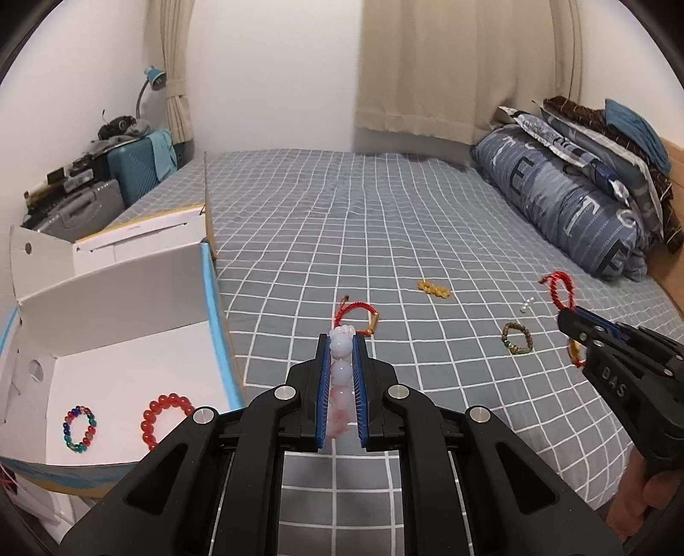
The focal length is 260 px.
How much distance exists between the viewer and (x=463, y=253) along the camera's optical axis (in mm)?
544

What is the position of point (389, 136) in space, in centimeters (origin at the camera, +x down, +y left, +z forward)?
(-67.2, -23.1, 108.0)

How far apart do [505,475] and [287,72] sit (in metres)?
1.340

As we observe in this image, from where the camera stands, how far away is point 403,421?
0.229 ft

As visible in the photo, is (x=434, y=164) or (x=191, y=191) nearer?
(x=191, y=191)

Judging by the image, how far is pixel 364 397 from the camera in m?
0.080

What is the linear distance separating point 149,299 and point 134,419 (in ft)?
0.498

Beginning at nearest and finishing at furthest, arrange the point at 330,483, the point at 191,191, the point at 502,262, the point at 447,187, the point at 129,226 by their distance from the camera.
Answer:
1. the point at 330,483
2. the point at 129,226
3. the point at 502,262
4. the point at 191,191
5. the point at 447,187

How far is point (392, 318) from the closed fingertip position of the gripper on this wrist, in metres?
0.239

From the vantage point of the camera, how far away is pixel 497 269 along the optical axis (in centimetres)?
48.9

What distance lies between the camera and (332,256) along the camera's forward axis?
0.497 meters

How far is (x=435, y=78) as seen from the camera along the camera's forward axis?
31.12 inches

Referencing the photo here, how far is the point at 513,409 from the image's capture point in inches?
9.20

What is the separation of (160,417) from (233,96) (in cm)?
131.3

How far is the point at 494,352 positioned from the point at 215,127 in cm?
141.1

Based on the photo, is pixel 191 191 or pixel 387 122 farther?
pixel 387 122

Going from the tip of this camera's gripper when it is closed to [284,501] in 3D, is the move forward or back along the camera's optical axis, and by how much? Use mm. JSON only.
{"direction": "forward", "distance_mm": 33}

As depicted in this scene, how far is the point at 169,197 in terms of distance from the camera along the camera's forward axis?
77.7 cm

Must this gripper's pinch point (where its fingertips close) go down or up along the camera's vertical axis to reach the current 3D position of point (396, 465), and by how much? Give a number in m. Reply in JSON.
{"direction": "down", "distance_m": 0.136}

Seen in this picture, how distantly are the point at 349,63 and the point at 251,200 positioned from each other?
0.790 meters

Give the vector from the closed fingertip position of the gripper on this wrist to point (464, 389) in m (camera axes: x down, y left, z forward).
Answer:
(0.092, -0.146, 0.133)

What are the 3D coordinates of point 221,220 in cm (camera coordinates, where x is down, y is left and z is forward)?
(-15.7, 31.2, 63.0)

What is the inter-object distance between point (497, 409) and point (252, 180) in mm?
979

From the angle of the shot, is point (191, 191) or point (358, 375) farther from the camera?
point (191, 191)

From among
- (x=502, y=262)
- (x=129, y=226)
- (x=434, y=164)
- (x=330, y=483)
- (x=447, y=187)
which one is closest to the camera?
(x=330, y=483)

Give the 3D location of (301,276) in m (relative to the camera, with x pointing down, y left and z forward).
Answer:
(-0.007, 0.065, 0.435)

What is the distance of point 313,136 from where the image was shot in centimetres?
109.4
